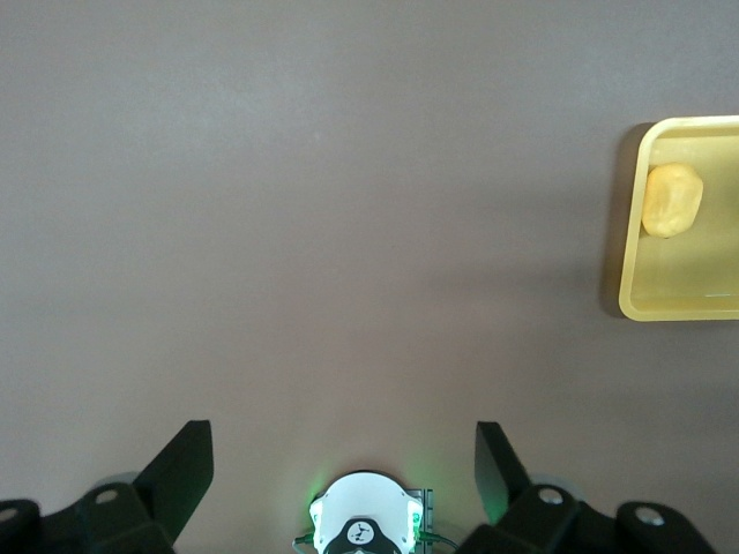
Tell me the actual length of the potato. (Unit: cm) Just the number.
9.1
